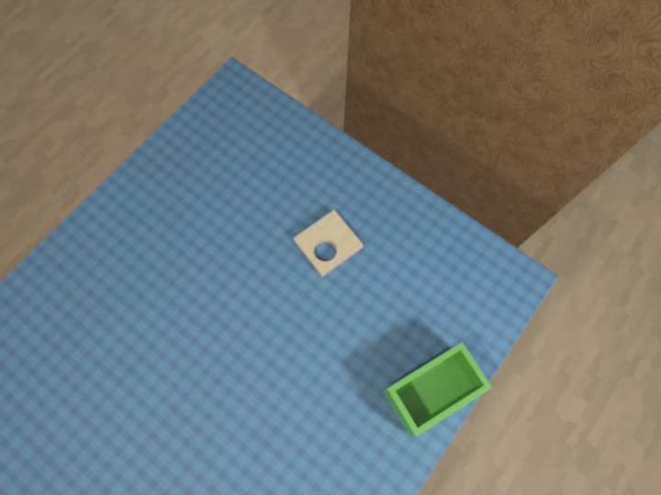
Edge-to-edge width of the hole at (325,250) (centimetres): 3.3
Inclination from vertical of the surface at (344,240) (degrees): 90
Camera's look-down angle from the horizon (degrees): 71
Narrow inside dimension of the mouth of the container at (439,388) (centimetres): 4.9
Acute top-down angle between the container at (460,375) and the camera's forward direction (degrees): 59
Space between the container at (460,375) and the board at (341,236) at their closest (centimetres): 17.1
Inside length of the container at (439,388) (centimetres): 9.5
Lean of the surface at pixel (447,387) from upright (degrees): 90
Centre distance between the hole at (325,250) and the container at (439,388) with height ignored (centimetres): 23.2
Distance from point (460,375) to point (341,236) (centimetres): 24.3
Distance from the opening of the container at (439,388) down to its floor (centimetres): 4.5
